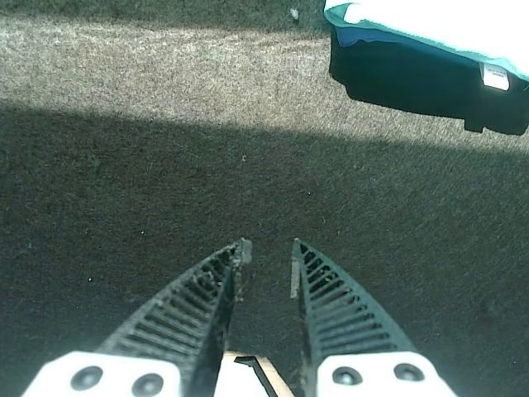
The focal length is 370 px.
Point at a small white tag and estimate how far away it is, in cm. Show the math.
Pixel: (495, 76)
Opposite edges: (482, 73), (507, 80)
Apparent size = √((507 - 482)² + (80 - 73)²) = 26 px
Actual size ≈ 1.6 cm
Distance from the camera = focal length · actual size / apparent size = 370 · 1.6 / 26 = 22.8 cm
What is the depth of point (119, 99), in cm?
24.8
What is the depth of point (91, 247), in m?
0.253
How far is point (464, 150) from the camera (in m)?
0.261
